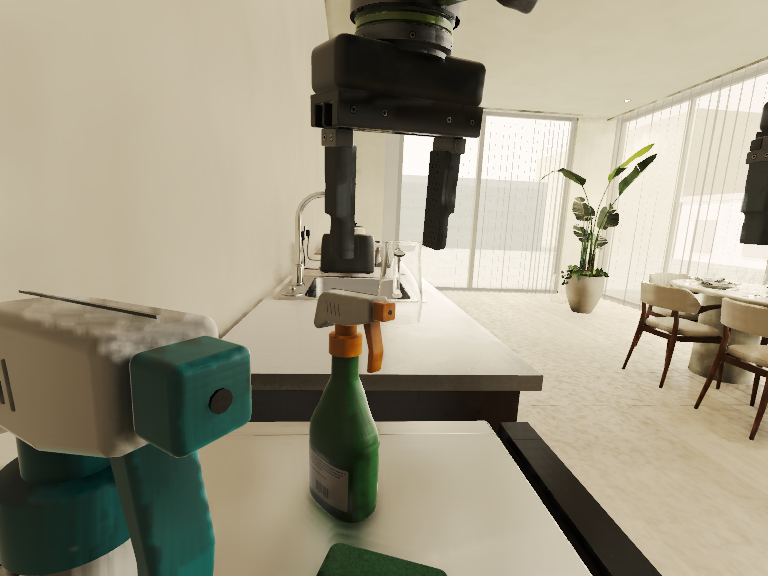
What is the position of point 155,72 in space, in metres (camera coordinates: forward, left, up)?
(0.544, 0.322, 0.304)

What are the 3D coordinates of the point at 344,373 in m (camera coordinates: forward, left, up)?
(0.369, 0.038, -0.082)

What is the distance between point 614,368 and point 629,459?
151.4 centimetres

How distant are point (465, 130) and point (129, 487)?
266 mm

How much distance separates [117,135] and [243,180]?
0.552m

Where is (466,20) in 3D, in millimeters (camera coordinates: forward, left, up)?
(3601, -771, 2501)

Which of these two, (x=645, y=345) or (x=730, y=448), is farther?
(x=645, y=345)

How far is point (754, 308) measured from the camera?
88.59 inches

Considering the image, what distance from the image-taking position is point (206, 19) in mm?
724

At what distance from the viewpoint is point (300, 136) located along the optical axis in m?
2.072

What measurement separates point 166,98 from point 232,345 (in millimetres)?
657

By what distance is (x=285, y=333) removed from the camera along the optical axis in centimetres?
87.6

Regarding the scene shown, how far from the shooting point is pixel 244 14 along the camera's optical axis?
0.970 metres

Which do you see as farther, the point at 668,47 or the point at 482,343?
the point at 668,47

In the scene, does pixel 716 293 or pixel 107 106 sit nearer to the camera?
pixel 107 106

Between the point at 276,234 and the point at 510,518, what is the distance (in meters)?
1.283

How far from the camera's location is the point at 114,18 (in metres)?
0.448

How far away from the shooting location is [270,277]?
137.9 centimetres

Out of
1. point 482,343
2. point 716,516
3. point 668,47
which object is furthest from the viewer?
point 668,47

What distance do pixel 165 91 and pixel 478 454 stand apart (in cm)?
68.1

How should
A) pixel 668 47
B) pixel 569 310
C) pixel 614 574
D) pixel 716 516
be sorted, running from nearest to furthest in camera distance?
1. pixel 614 574
2. pixel 716 516
3. pixel 668 47
4. pixel 569 310

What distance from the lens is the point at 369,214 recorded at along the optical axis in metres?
6.524

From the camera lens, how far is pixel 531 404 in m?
2.588
